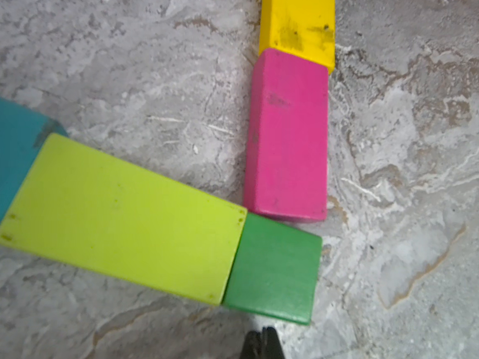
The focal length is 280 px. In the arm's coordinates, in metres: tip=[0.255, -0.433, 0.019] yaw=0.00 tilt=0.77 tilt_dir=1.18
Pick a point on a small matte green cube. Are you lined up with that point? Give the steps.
Small matte green cube: at (272, 281)
Spot straight below the gripper: (257, 337)
Gap right in the picture ≈ -0.001 m
Gap up in the picture ≈ 0.019 m
Picture right, in the arm's axes = (cos(yaw), sin(yaw)) = (cos(0.00), sin(0.00)) = (1.000, 0.000)
Picture up, in the arm's axes = (-sin(yaw), cos(yaw)) = (0.000, 1.000)
Move = gap right × picture right + gap up × picture up = -0.001 × (1.000, 0.000) + 0.019 × (0.000, 1.000) = (-0.001, 0.019) m
New position = tip + move = (0.255, -0.433) + (-0.001, 0.019) = (0.254, -0.414) m
Distance to move = √((-0.001)² + 0.019²) = 0.019 m
Lined up (within 0.02 m)? 0.019 < 0.02, so yes
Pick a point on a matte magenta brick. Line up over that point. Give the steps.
Matte magenta brick: at (289, 109)
Spot straight below the gripper: (257, 337)
Gap right in the picture ≈ 0.006 m
Gap up in the picture ≈ 0.076 m
Picture right, in the arm's axes = (cos(yaw), sin(yaw)) = (cos(0.00), sin(0.00)) = (1.000, 0.000)
Picture up, in the arm's axes = (-sin(yaw), cos(yaw)) = (0.000, 1.000)
Move = gap right × picture right + gap up × picture up = 0.006 × (1.000, 0.000) + 0.076 × (0.000, 1.000) = (0.006, 0.076) m
New position = tip + move = (0.255, -0.433) + (0.006, 0.076) = (0.261, -0.357) m
Distance to move = √(0.006² + 0.076²) = 0.076 m
Lined up to begin with (within 0.02 m)? 0.076 ≥ 0.02, so no
